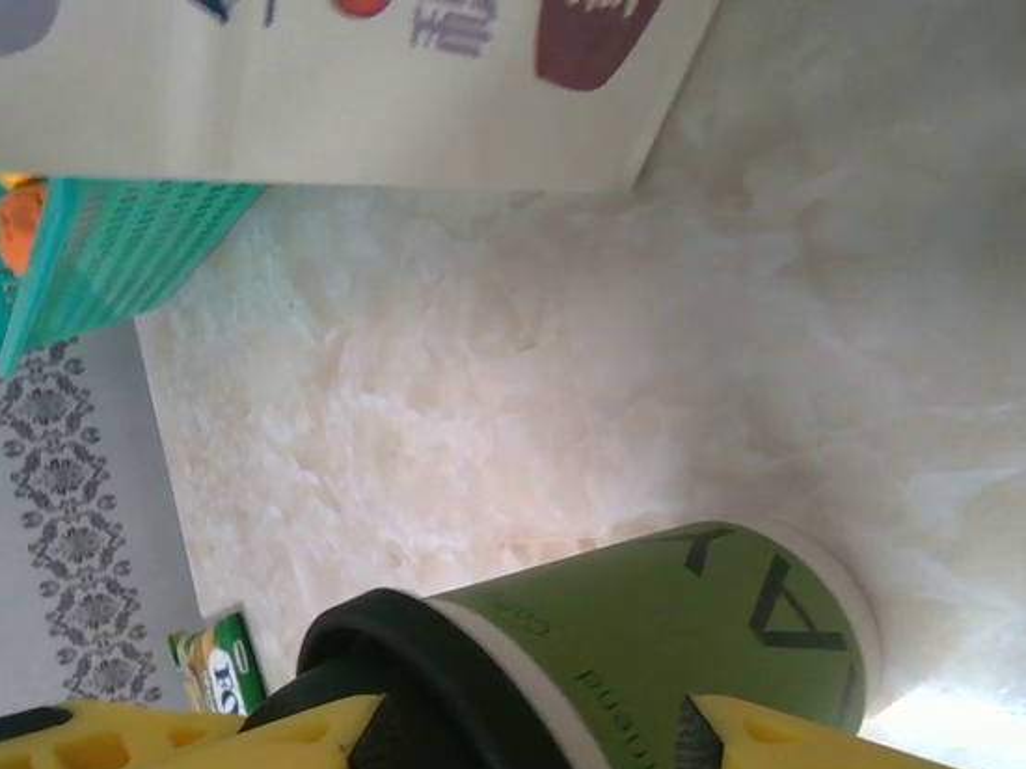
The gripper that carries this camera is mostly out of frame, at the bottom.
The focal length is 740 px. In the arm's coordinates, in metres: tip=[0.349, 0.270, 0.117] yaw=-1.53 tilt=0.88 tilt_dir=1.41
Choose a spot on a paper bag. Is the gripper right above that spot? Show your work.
Paper bag: pixel (490, 94)
Where the gripper would land: (905, 523)
Error right in the image ≈ -0.067 m
Error up in the image ≈ 0.088 m
Image right, in the arm's axes = (cos(yaw), sin(yaw)) = (cos(-1.53), sin(-1.53)) = (0.041, -0.999)
Image up, in the arm's axes = (-sin(yaw), cos(yaw)) = (0.999, 0.041)
Move = error right × image right + error up × image up = -0.067 × (0.041, -0.999) + 0.088 × (0.999, 0.041) = (0.085, 0.071) m
New position = tip + move = (0.349, 0.270) + (0.085, 0.071) = (0.434, 0.341) m
Length of the move = √(0.085² + 0.071²) = 0.111 m
Lined up (within 0.02 m)? 0.111 ≥ 0.02, so no
